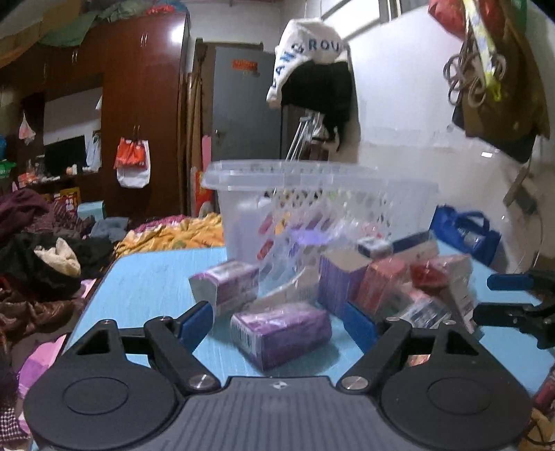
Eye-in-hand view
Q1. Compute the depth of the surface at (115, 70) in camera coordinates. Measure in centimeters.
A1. 164.0cm

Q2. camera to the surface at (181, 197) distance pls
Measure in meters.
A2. 2.351m

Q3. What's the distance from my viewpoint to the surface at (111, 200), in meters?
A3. 2.109m

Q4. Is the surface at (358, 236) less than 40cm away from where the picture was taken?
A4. yes

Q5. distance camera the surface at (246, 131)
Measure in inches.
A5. 100.0in

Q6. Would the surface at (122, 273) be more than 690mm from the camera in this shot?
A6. no

